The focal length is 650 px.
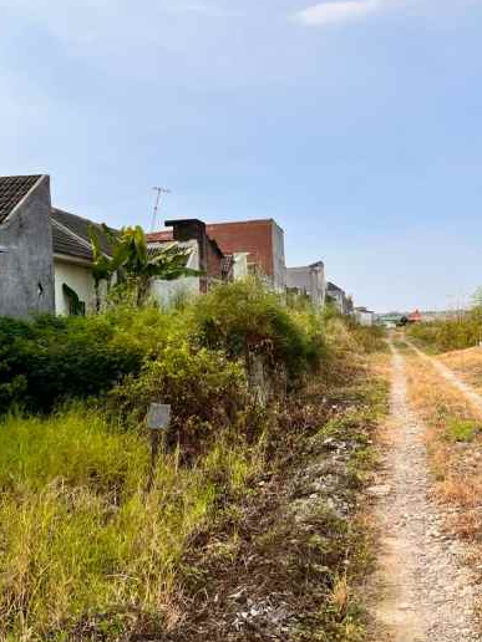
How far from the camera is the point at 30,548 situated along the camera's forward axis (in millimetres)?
4638

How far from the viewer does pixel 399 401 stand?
13.9 m

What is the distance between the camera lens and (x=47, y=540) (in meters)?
4.88

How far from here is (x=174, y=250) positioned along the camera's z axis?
20.8 metres

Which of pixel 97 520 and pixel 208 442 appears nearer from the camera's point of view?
pixel 97 520

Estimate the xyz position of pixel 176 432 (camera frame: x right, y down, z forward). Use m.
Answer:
(-0.87, 1.51, 9.04)

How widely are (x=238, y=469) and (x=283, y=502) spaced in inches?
40.1

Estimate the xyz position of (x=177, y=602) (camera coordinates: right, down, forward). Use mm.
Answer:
(-402, 1817, 4349)

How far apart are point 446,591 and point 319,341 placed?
41.9 feet

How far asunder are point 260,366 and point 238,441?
3.57m

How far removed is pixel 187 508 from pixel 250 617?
2.03 metres

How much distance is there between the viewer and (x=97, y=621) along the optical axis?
158 inches

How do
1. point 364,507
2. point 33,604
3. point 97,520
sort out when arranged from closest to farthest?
1. point 33,604
2. point 97,520
3. point 364,507

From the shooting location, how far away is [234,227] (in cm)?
4466

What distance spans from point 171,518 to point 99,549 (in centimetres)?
98

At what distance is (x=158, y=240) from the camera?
33.4 meters

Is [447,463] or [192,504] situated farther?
[447,463]

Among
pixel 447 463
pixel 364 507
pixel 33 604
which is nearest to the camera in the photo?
pixel 33 604

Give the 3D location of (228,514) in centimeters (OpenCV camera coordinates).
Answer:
(-11, 182, 625)

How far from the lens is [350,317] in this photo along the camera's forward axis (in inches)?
1863

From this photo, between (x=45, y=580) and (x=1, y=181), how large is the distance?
1102cm

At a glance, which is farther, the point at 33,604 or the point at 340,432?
the point at 340,432

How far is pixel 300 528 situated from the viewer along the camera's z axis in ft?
18.7
